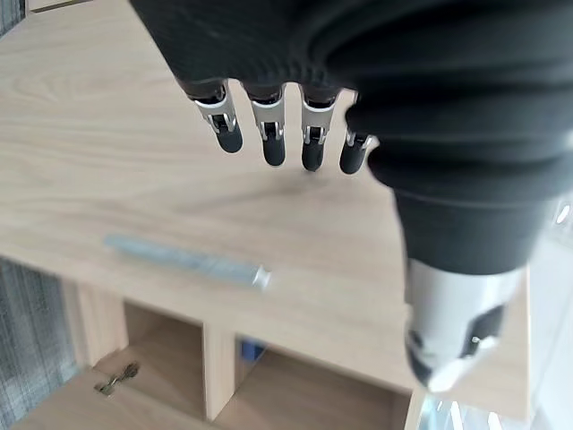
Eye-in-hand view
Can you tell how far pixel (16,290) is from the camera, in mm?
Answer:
Close to 630 millimeters.
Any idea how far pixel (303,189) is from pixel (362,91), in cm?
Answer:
About 13.3 centimeters apart.
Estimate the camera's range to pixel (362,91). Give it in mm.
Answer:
The camera is 61 millimeters from pixel (362,91).
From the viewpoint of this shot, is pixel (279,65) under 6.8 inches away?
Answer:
Yes.
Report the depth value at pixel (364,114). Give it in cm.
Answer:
That's 6.1 centimeters.
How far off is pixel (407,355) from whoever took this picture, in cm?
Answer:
8.6 centimeters or so.
